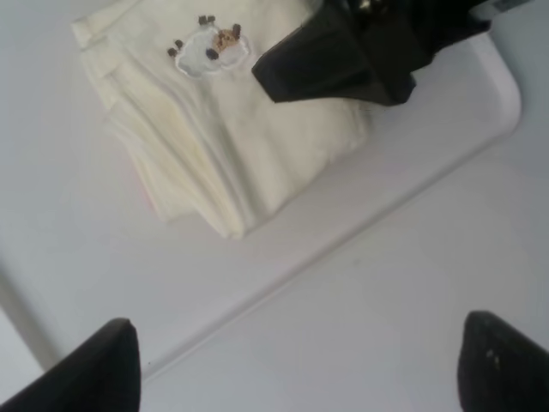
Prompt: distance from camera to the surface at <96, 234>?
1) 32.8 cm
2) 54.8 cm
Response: 1) 32.8 cm

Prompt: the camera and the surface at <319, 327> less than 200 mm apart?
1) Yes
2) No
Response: 2) No

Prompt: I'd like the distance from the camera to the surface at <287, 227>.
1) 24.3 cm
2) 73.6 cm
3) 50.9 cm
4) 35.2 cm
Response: 4) 35.2 cm

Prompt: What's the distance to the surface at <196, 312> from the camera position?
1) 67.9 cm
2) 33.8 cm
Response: 2) 33.8 cm

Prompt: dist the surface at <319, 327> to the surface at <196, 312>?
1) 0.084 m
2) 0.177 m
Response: 1) 0.084 m

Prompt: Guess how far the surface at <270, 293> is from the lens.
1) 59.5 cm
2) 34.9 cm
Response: 2) 34.9 cm

